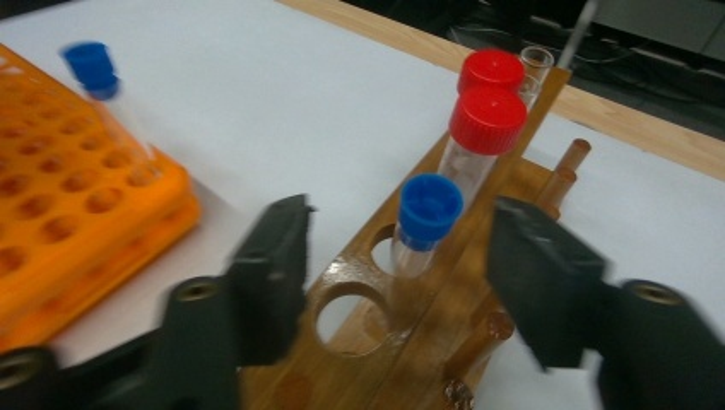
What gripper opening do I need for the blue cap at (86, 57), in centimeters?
1.5 centimeters
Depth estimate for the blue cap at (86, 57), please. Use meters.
0.144 meters
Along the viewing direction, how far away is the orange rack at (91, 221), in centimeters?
17.4 centimeters
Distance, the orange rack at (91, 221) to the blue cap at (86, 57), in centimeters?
7.5 centimeters
